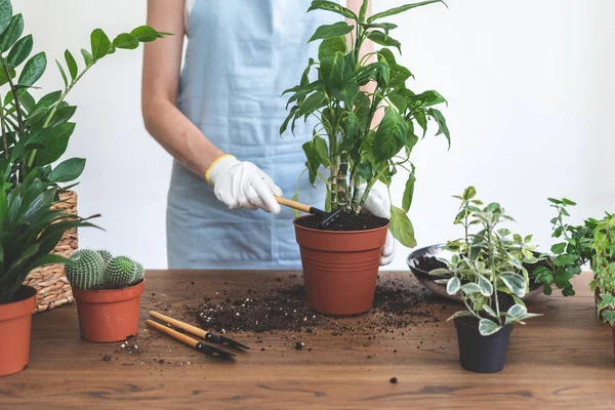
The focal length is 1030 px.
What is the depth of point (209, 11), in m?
2.279
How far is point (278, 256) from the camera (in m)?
2.353
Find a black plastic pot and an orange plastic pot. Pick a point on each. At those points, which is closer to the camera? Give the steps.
Black plastic pot: at (481, 346), depth: about 152.1 cm
Orange plastic pot: at (340, 268), depth: about 175.9 cm
Depths: 152.1 < 175.9
Closer: black plastic pot
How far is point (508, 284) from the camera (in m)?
1.548
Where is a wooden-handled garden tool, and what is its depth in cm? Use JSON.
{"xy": [197, 331], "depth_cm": 164.2}
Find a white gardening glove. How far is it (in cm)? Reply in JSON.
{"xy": [380, 210], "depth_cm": 198.2}
